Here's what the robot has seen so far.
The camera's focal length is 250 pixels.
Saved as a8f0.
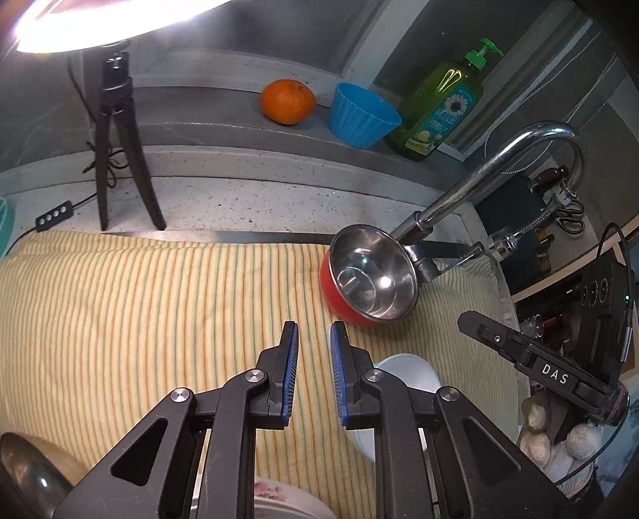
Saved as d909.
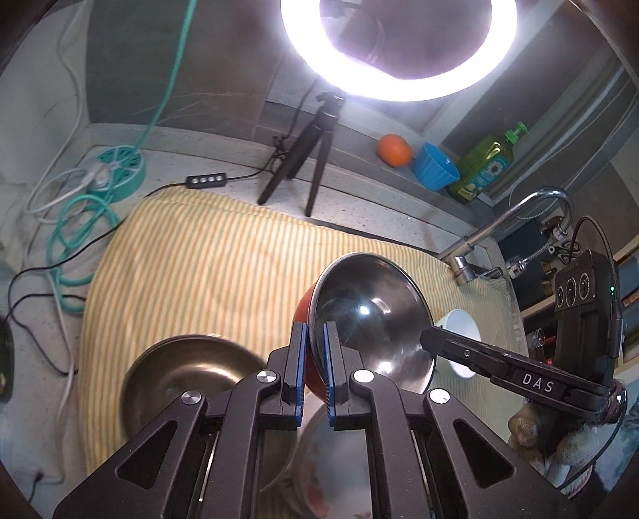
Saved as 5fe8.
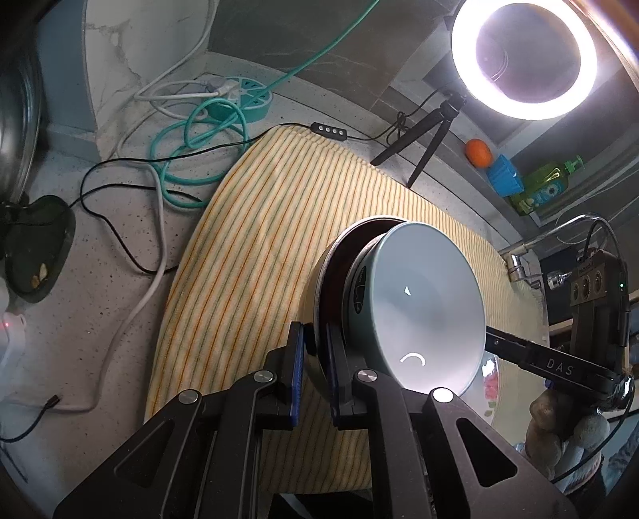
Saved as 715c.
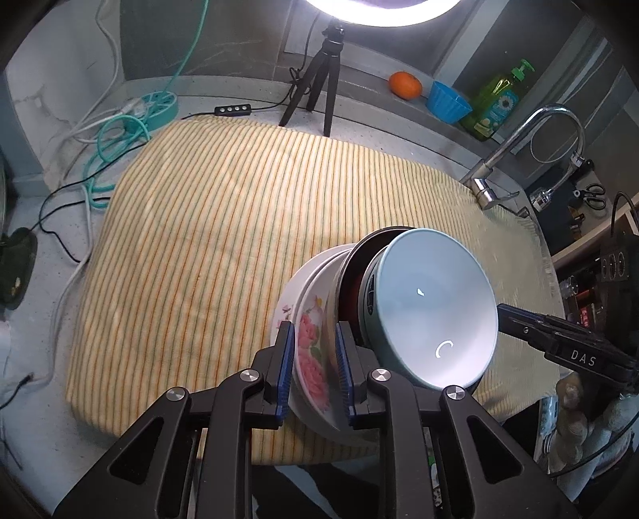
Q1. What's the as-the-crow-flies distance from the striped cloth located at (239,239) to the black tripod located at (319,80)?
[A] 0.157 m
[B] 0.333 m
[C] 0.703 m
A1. [B]

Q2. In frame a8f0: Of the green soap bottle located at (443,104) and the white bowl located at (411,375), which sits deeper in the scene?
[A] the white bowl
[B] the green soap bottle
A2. [B]

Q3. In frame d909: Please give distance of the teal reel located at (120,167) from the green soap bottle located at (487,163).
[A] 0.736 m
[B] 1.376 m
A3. [A]

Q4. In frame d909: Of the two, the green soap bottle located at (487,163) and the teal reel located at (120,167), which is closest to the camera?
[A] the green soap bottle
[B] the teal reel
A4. [B]

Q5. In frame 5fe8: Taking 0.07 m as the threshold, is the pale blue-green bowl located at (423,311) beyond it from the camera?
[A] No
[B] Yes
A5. [B]

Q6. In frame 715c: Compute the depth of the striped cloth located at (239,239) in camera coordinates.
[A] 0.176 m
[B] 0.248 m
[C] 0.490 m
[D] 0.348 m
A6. [B]

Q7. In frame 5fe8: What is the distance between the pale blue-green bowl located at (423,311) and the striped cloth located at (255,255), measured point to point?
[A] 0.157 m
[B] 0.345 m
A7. [A]

